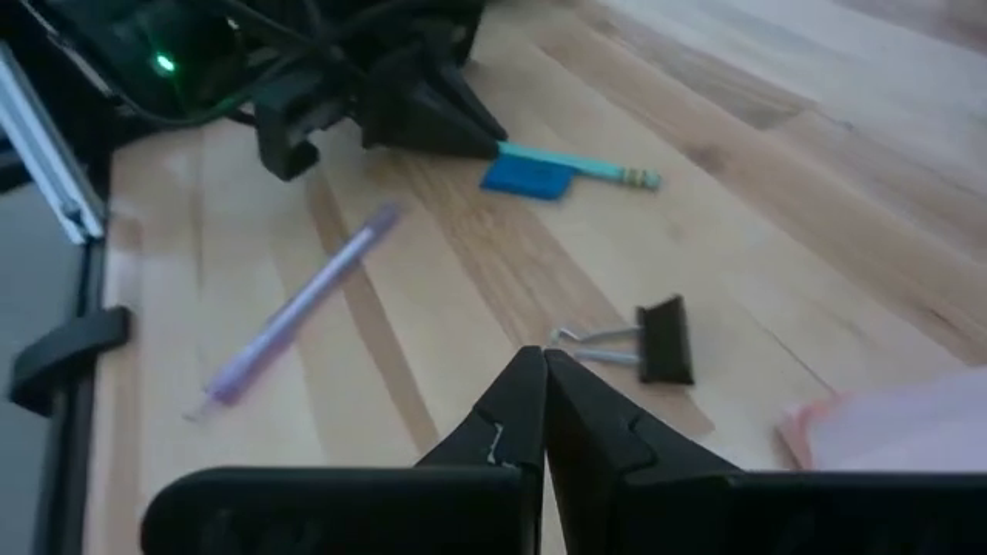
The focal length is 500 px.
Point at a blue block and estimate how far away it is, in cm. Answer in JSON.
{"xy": [518, 176], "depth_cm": 27.4}
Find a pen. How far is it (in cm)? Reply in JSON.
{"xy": [232, 383], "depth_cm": 22.4}
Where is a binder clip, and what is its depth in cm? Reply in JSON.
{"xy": [663, 356], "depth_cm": 18.9}
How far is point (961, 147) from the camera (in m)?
0.237
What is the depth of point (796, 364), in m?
0.186
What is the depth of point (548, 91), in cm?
33.0
